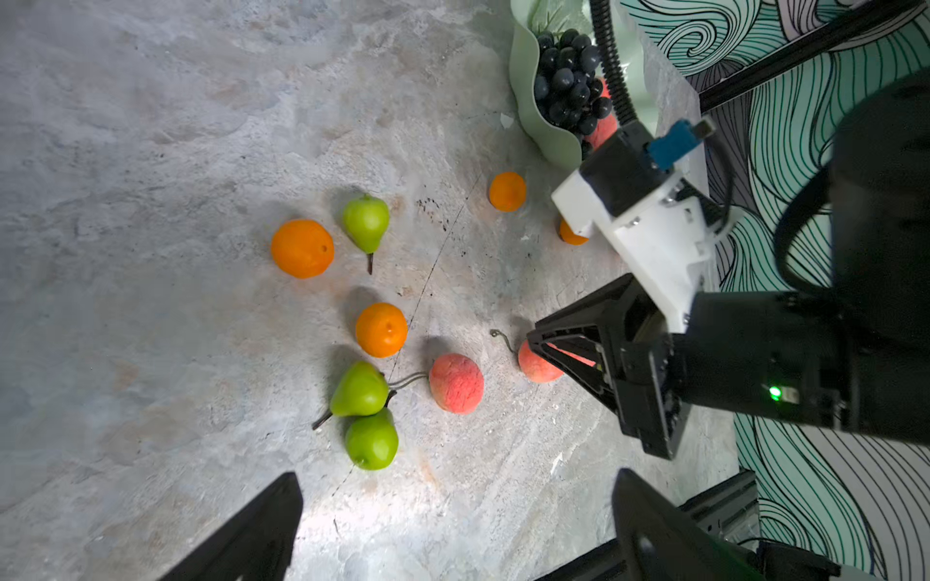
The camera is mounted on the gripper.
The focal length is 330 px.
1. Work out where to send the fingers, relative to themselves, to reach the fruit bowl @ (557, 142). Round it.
9cm to the right, 7cm up, 26cm forward
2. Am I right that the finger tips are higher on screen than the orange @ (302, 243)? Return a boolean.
false
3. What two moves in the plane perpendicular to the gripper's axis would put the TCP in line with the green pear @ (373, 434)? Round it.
5cm to the left, 6cm down
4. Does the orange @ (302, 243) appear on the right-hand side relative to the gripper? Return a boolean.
false
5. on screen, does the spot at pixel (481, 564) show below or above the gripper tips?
below
